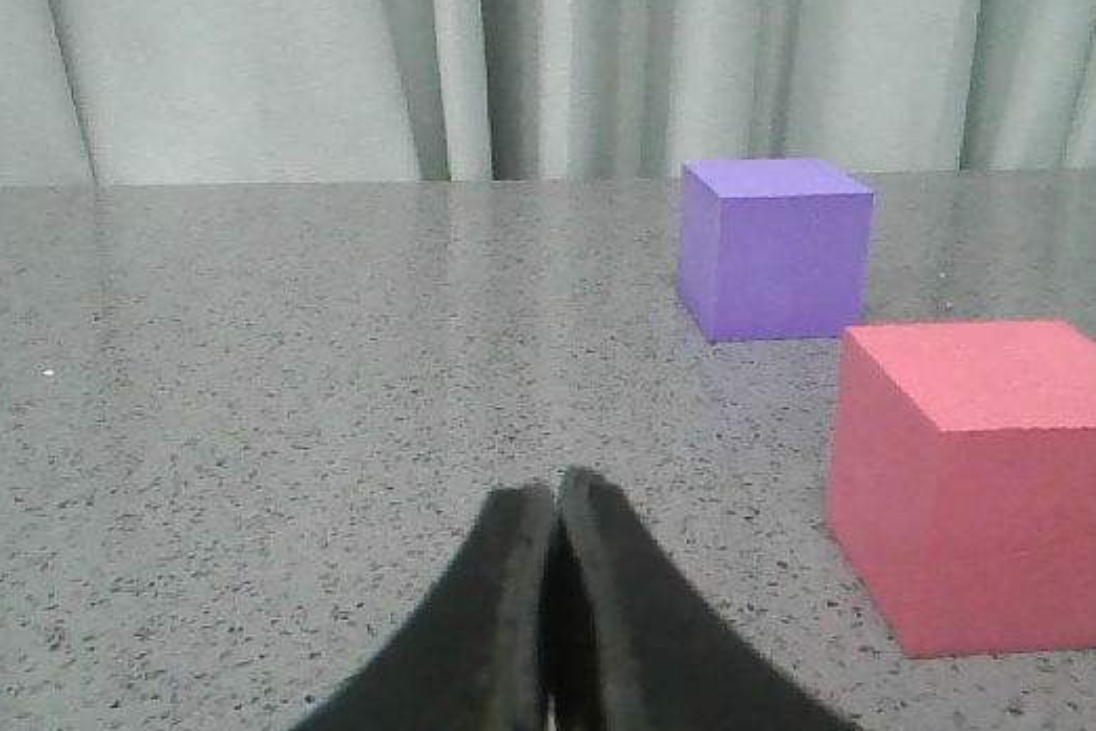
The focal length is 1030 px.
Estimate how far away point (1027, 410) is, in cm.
22.5
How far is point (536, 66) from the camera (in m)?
0.656
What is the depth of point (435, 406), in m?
0.357
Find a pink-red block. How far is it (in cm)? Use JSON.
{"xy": [1015, 475], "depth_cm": 22.2}
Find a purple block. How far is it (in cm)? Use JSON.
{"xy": [775, 230], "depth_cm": 39.4}
